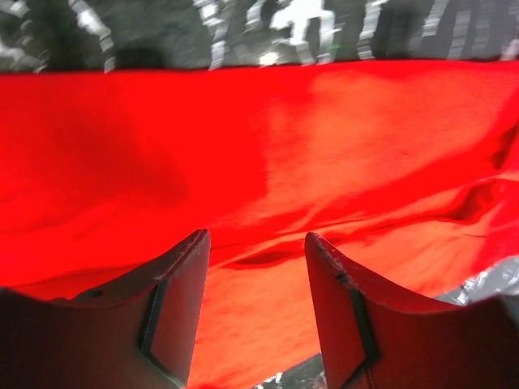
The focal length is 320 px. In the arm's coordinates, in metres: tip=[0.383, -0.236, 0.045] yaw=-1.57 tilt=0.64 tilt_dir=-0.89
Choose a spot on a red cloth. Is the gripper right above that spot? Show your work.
Red cloth: at (390, 158)
Where the gripper would land: (230, 211)
Error right in the picture ≈ 0.118 m
Error up in the picture ≈ 0.012 m
Picture right, in the arm's axes = (cos(yaw), sin(yaw)) = (cos(-1.57), sin(-1.57)) = (0.001, -1.000)
Picture up, in the arm's axes = (-sin(yaw), cos(yaw)) = (1.000, 0.001)
Move = error right × picture right + error up × picture up = 0.118 × (0.001, -1.000) + 0.012 × (1.000, 0.001) = (0.012, -0.118) m
Target = tip + move = (0.383, -0.236) + (0.012, -0.118) = (0.395, -0.354) m
Distance to move = √(0.012² + (-0.118)²) = 0.119 m
Lined up (within 0.02 m)? 0.119 ≥ 0.02, so no
